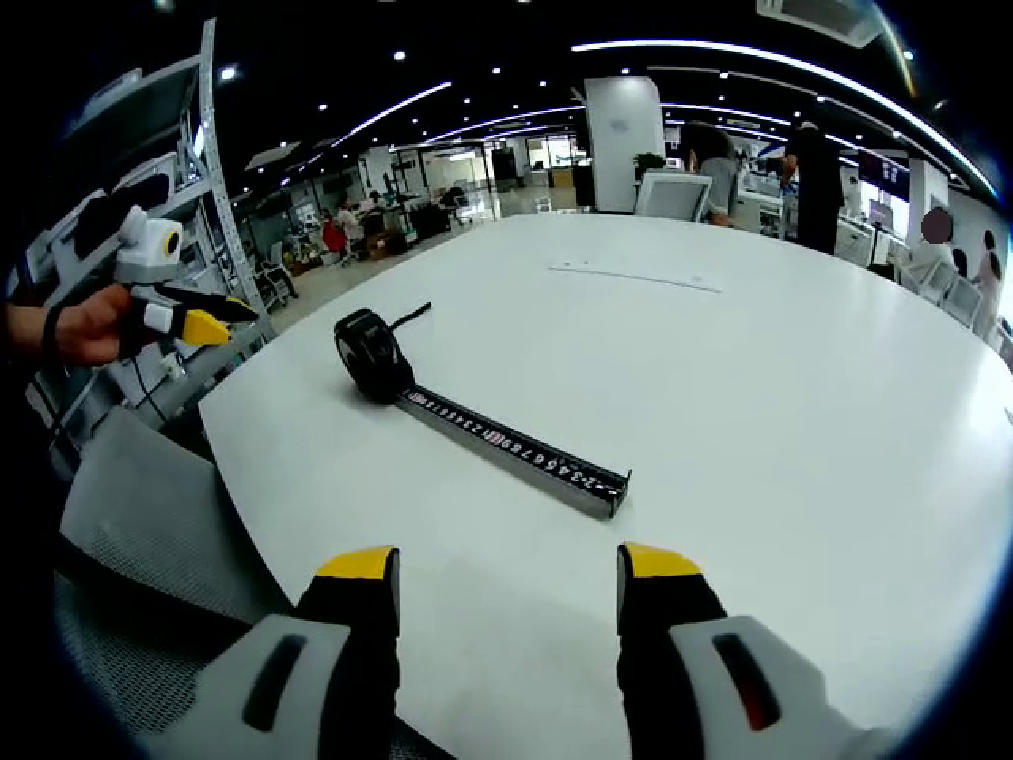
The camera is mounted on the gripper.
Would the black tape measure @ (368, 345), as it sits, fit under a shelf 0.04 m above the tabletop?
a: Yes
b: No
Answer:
b
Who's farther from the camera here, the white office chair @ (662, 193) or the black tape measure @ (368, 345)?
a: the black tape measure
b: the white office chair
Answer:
b
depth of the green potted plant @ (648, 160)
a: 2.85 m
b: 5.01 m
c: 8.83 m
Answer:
a
